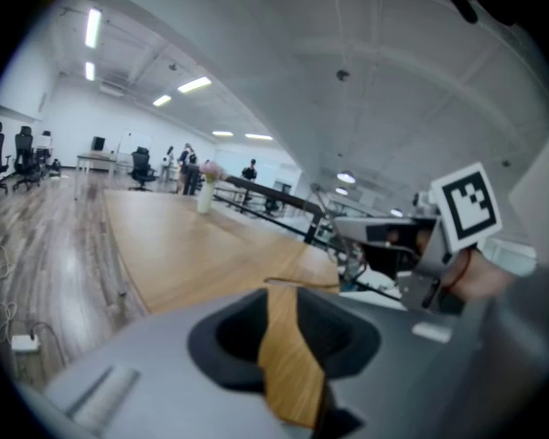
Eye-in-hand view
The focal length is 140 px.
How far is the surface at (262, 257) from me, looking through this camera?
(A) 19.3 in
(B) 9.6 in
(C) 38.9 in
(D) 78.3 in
(A) 19.3 in
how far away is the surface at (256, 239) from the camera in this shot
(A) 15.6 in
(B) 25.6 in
(B) 25.6 in
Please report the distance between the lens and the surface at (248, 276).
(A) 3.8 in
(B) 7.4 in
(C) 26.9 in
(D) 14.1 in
(D) 14.1 in
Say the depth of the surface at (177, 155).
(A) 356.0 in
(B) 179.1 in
(B) 179.1 in
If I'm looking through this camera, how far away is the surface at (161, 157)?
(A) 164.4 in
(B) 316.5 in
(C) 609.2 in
(A) 164.4 in
